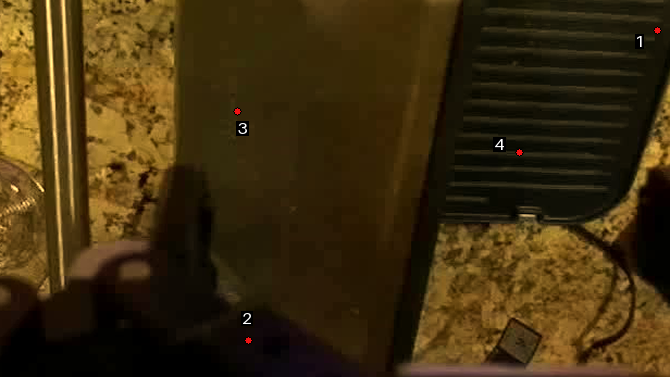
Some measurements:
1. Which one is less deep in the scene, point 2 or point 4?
Point 2.
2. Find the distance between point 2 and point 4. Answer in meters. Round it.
I'd say 0.56m.
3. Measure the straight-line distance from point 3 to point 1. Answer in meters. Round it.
Approximately 0.33m.
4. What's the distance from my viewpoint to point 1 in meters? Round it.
Roughly 0.59m.
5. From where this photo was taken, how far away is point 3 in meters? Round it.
Point 3 sits about 0.44m away.
